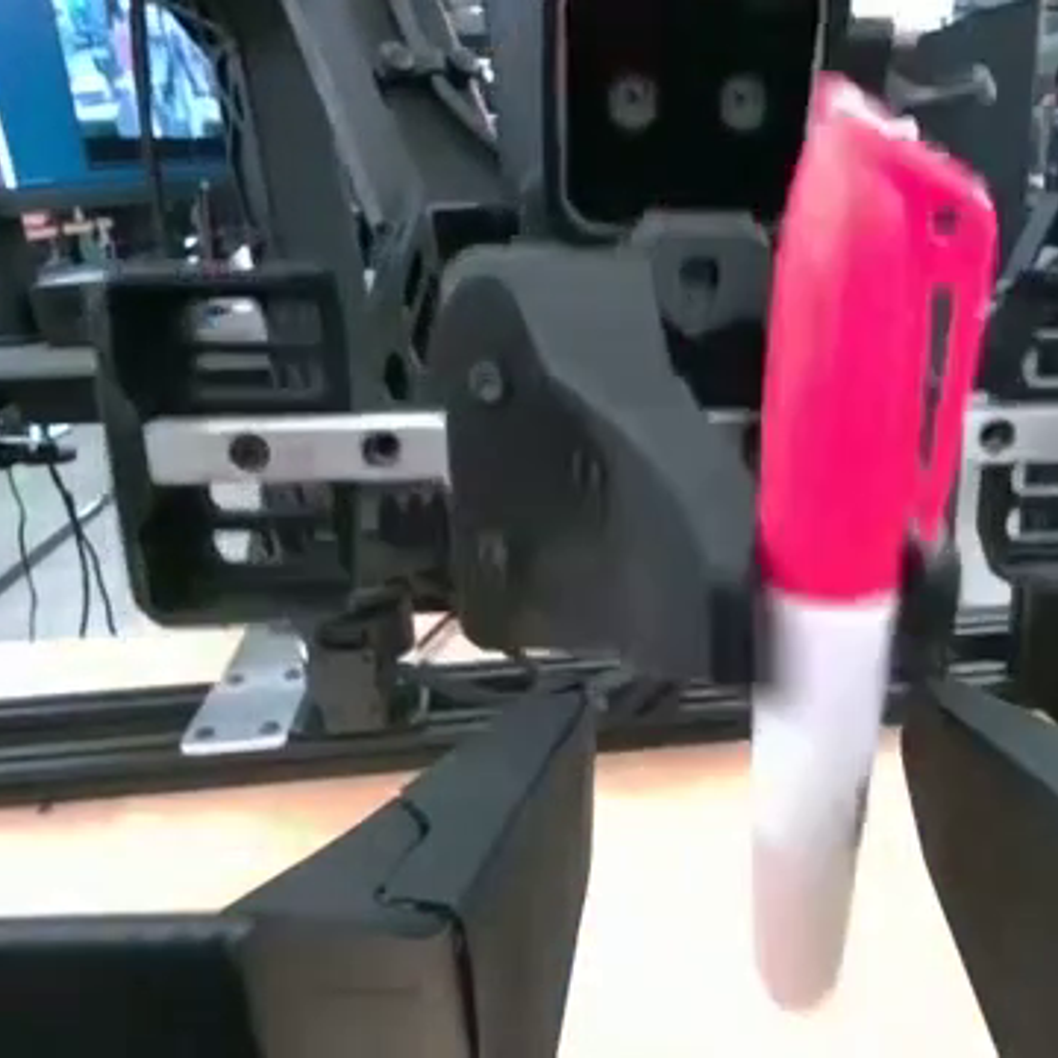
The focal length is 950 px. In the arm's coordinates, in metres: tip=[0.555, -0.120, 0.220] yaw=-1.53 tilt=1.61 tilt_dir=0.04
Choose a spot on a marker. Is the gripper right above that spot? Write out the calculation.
Marker: at (862, 383)
Going straight down, the gripper lands at: (739, 703)
Gap right in the picture ≈ 0.007 m
Gap up in the picture ≈ -0.031 m (measured parallel to the ground, though from here the point appears above the landing spot)
Picture right, in the arm's axes = (cos(yaw), sin(yaw)) = (cos(-1.53), sin(-1.53)) = (0.041, -0.999)
Picture up, in the arm's axes = (-sin(yaw), cos(yaw)) = (0.999, 0.041)
Move = gap right × picture right + gap up × picture up = 0.007 × (0.041, -0.999) + (-0.031) × (0.999, 0.041) = (-0.031, -0.008) m
Target = tip + move = (0.555, -0.120) + (-0.031, -0.008) = (0.524, -0.128) m
Length of the move = √((-0.031)² + (-0.008)²) = 0.032 m
Lined up (within 0.02 m)? 0.032 ≥ 0.02, so no
